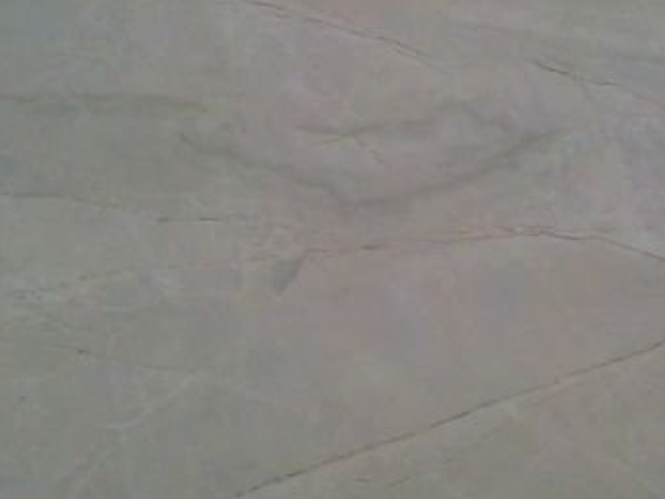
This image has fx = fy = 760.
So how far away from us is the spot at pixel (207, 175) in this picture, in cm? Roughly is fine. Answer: Maybe 20 centimeters.
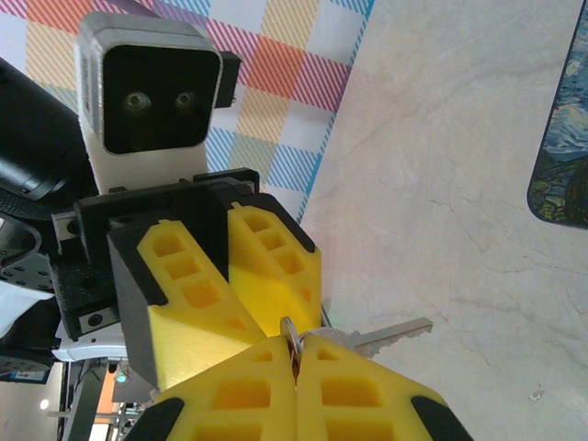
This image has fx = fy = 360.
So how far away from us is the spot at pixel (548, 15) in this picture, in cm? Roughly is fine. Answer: Maybe 27 centimeters.
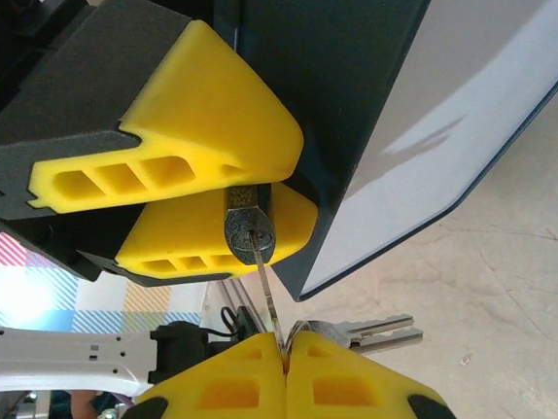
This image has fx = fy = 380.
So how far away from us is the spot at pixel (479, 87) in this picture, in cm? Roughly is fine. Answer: Maybe 11 centimeters.
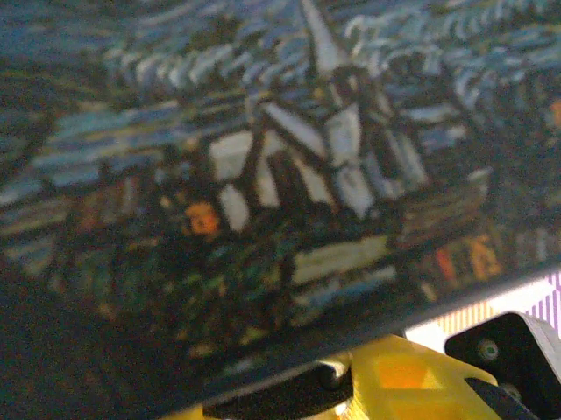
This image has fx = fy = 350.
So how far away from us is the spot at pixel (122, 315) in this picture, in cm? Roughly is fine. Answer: Maybe 5 centimeters.
